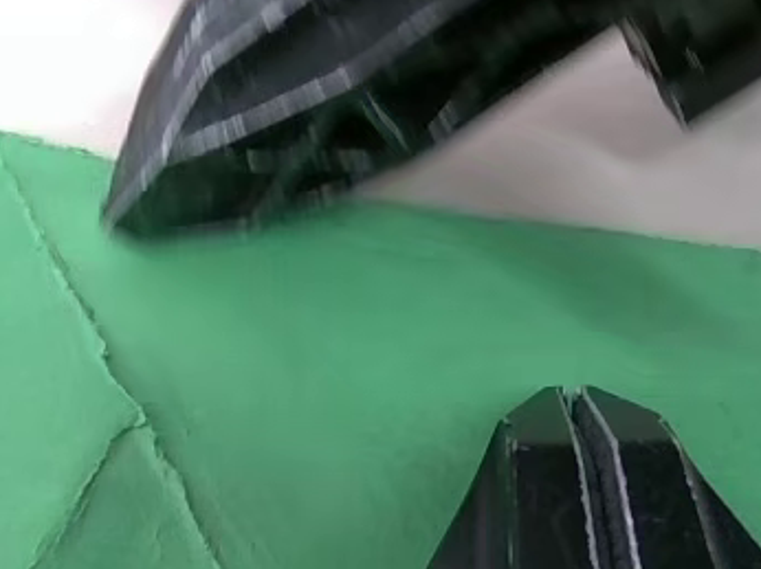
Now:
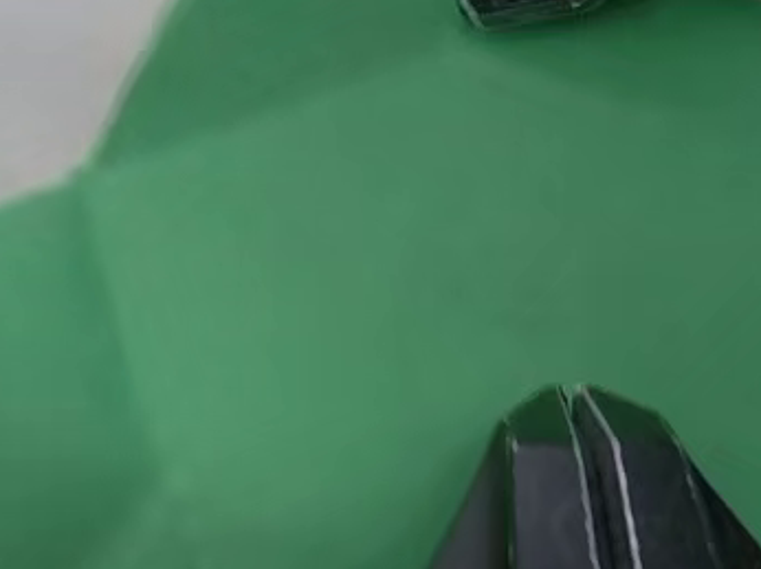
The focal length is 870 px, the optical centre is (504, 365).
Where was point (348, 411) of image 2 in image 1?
out of view
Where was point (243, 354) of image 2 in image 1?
out of view
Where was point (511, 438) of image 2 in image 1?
on the gripper
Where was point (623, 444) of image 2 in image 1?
on the gripper
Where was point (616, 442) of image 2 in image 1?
on the gripper
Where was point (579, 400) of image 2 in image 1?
on the gripper
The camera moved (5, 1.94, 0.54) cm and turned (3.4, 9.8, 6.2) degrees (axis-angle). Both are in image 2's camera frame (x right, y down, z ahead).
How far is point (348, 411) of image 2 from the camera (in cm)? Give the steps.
Same point in image 1: out of view, so can't triangulate
Depth ≈ 9.9 cm
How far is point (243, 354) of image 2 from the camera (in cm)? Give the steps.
Same point in image 1: out of view, so can't triangulate
Depth ≈ 10.0 cm
